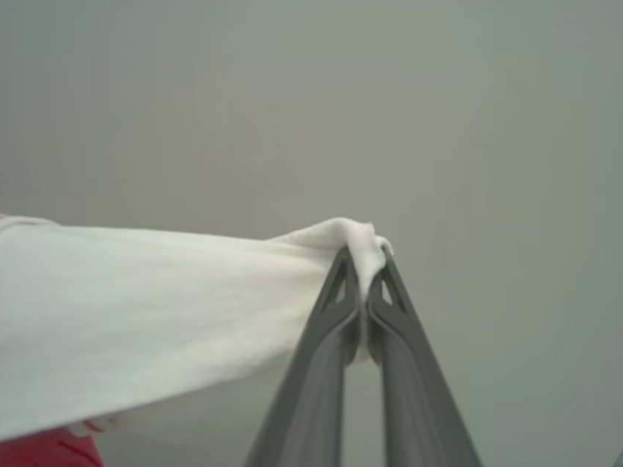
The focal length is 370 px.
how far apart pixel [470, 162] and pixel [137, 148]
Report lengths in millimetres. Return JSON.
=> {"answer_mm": 293}
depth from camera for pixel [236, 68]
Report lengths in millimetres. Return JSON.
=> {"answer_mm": 303}
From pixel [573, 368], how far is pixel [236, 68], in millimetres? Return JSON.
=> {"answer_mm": 450}
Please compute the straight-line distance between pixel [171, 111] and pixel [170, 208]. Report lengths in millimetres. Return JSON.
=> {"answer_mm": 88}
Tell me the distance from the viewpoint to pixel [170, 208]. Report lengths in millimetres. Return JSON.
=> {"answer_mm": 353}
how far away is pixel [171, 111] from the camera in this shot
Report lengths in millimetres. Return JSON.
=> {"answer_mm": 320}
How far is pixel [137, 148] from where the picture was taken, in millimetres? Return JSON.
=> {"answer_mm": 334}
